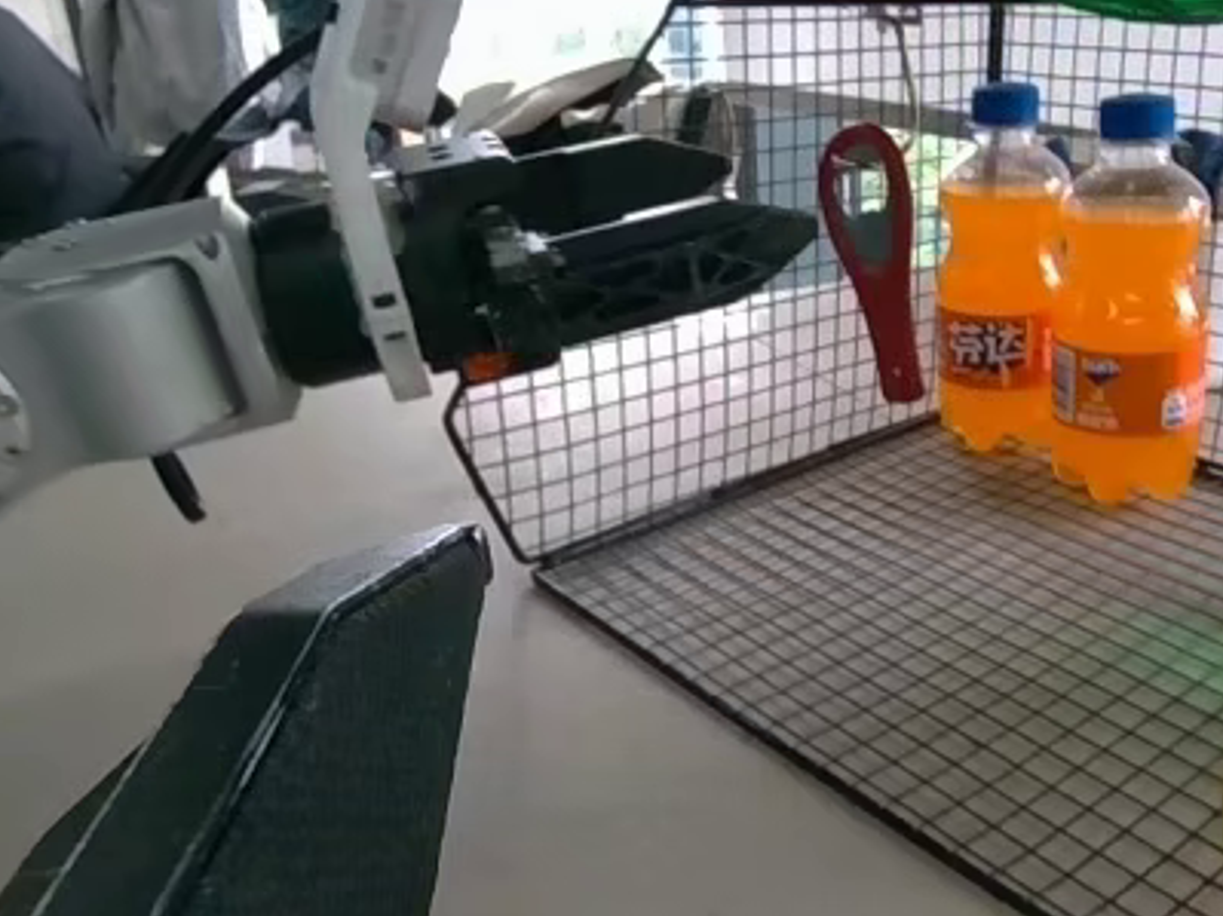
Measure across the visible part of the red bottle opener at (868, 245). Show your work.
Actual span ≈ 7.9 cm
Edge pixels: (861, 123), (877, 374)
Span in the image = √((877 − 861)² + (374 − 123)²) = 252 px
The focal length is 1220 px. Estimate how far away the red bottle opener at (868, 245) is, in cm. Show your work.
Distance = focal length × actual span / span in the image = 1220 × 7.9 / 252 = 38.2 cm
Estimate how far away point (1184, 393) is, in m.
0.467
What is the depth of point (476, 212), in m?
0.317
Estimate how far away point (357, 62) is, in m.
0.278
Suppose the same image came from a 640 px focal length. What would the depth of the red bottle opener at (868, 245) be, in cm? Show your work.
Distance = focal length × actual span / span in the image = 640 × 7.9 / 252 = 20.1 cm
